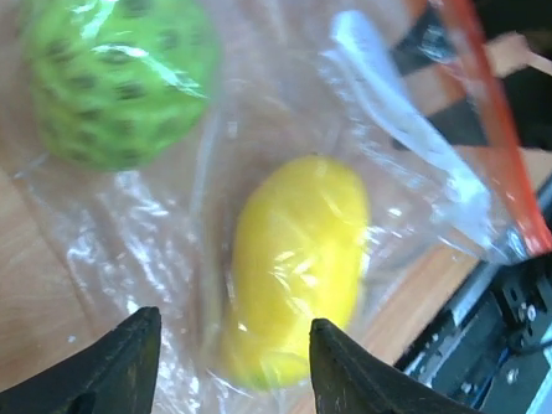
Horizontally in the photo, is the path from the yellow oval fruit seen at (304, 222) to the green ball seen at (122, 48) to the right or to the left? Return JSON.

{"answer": "left"}

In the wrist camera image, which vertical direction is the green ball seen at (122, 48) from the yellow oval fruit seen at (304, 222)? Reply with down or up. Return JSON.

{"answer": "up"}

